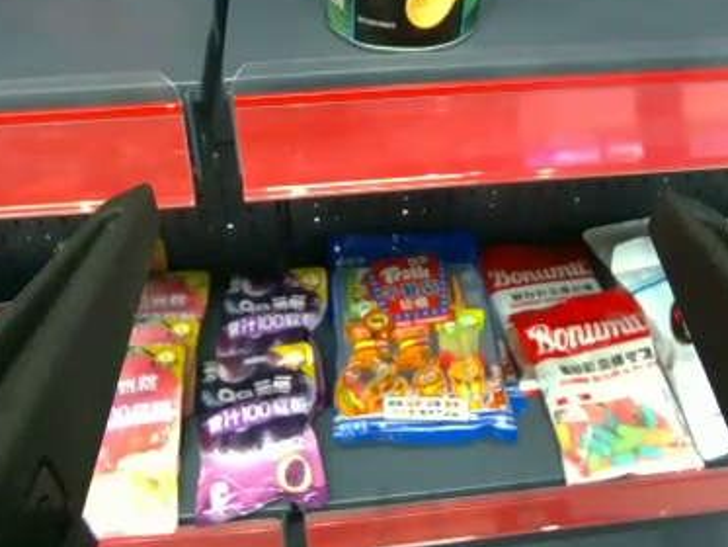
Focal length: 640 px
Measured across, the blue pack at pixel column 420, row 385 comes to 0.153m.
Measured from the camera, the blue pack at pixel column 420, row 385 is 0.577m away.
